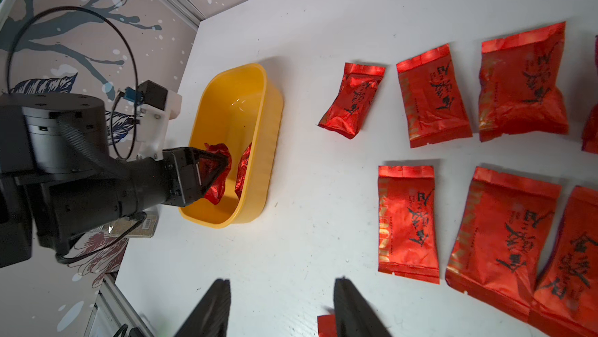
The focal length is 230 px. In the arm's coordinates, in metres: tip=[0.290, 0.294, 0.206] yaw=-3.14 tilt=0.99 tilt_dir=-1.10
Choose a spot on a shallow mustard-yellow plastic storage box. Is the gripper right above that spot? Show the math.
Shallow mustard-yellow plastic storage box: pixel (241, 105)
Where the gripper would land: (381, 271)
Error right in the image ≈ -0.223 m
Error up in the image ≈ 0.272 m
Image right, in the arm's axes = (cos(yaw), sin(yaw)) = (cos(-3.14), sin(-3.14)) = (-1.000, -0.002)
Image up, in the arm's axes = (-sin(yaw), cos(yaw)) = (0.002, -1.000)
Move = error right · image right + error up · image up = -0.223 · (-1.000, -0.002) + 0.272 · (0.002, -1.000) = (0.224, -0.272) m
Goal = tip + move = (0.290, 0.294) + (0.224, -0.272) = (0.514, 0.022) m
Length of the move = √(0.224² + (-0.272)²) = 0.352 m
Lined up (within 0.02 m)? 0.352 ≥ 0.02, so no
